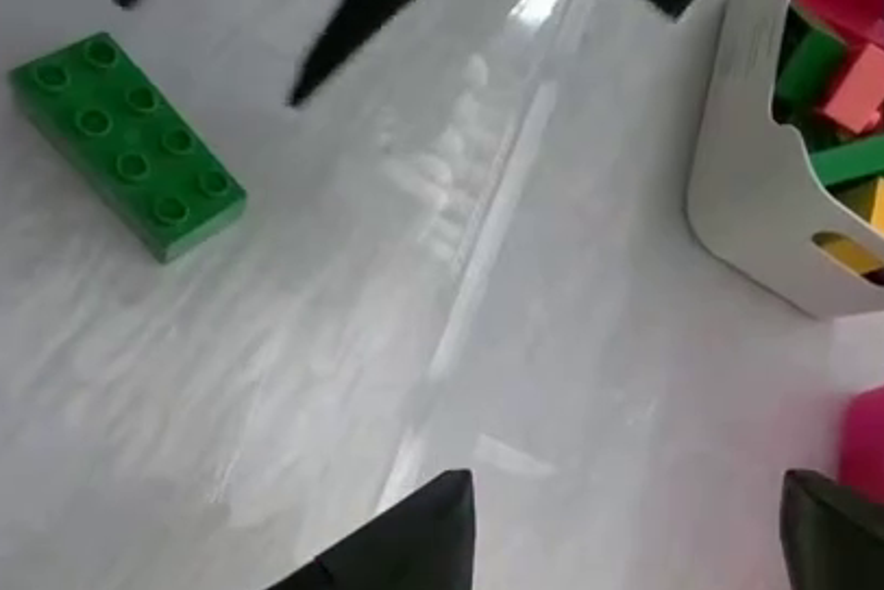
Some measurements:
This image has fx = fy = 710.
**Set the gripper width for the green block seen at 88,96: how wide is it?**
3.4 centimeters

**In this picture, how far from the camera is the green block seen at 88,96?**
21.2 centimeters

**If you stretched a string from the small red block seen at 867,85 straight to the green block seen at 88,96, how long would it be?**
29.3 centimeters

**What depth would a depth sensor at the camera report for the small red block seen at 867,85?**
30.2 centimeters

